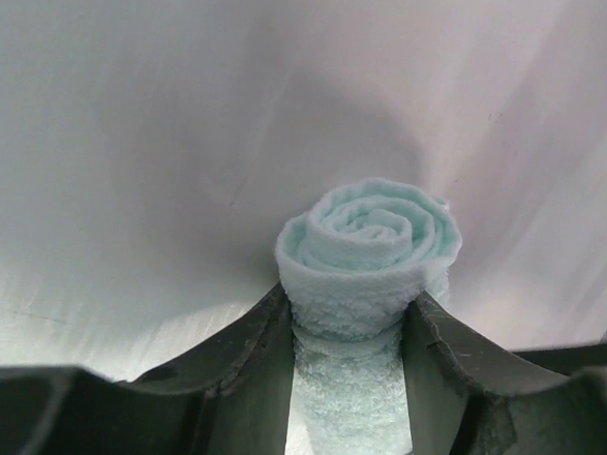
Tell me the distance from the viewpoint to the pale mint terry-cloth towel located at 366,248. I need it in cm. ~12.3 centimeters
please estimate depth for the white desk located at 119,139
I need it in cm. ~10.1 centimeters
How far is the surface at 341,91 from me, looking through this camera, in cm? ~13.0 centimeters
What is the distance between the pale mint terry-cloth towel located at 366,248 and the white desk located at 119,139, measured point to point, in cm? ~6.6 centimeters
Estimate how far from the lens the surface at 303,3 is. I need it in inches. ~4.3 inches
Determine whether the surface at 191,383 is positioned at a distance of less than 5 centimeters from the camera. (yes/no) no
